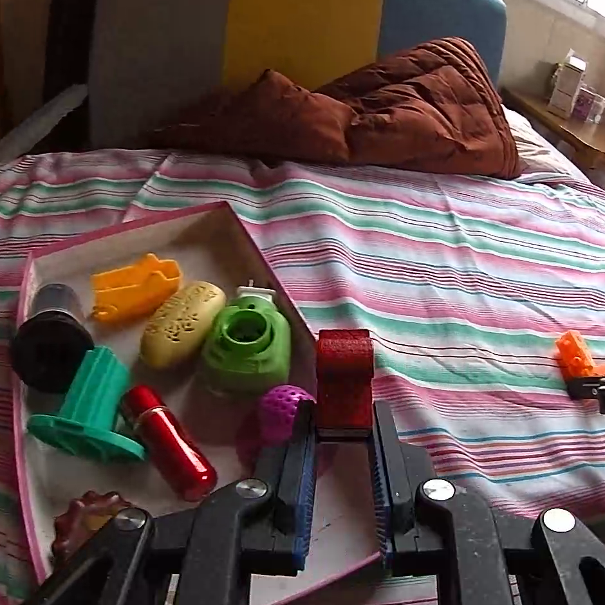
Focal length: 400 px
> If a robot that mixes up left and right were told to grab the one on the left in this view, which of the red textured block @ 344,381 or the black cylinder @ 51,342 would it grab?
the red textured block
> If a gripper meant to grasp the rightmost of the black cylinder @ 51,342 or the red textured block @ 344,381 in the image slipped onto the other one, which did it end up grasping?
the black cylinder
> Which way does the teal stand @ 93,406 travel if it's shoved inward, toward the photo's middle, right or left?
right
